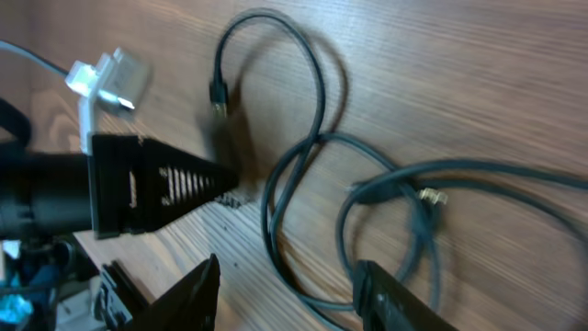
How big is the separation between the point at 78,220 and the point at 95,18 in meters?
0.323

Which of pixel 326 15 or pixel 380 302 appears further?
pixel 326 15

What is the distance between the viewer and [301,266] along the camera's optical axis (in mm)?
233

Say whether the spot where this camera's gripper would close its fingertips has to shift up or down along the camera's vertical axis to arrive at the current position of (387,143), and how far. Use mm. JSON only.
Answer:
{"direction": "up", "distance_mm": 48}

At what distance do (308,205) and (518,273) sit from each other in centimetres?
12.8

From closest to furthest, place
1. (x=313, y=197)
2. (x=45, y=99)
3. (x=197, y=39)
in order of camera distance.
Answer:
(x=313, y=197) → (x=197, y=39) → (x=45, y=99)

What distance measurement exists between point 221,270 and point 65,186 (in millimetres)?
160

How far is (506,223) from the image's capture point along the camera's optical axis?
15.1cm

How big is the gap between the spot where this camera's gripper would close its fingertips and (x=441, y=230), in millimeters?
115

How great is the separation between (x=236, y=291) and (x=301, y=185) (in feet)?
0.445

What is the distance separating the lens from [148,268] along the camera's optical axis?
38.4 cm

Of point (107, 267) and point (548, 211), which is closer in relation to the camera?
point (548, 211)

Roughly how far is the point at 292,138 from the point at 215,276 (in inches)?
5.72

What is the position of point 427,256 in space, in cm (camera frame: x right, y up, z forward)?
(8.1, -5.5, 17.6)

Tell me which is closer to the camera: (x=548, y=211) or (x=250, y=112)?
(x=548, y=211)

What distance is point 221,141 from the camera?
0.269m

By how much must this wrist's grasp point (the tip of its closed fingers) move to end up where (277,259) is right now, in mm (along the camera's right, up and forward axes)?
(-11, -43, 151)

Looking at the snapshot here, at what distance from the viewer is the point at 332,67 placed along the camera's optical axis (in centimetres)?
19.7

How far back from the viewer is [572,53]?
13.0cm

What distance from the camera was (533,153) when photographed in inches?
5.57

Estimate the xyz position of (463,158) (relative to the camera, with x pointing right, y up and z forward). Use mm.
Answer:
(92, 3, 159)

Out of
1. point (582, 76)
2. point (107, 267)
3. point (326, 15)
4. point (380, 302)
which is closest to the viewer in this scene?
point (380, 302)

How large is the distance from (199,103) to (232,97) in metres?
0.045

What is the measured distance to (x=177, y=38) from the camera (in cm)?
28.9

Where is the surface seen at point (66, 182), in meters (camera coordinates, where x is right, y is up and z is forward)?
(-0.142, -0.011, 0.187)

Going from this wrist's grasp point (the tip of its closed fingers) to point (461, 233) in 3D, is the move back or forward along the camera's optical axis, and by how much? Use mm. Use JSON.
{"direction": "forward", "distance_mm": 69}

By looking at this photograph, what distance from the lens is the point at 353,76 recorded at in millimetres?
190
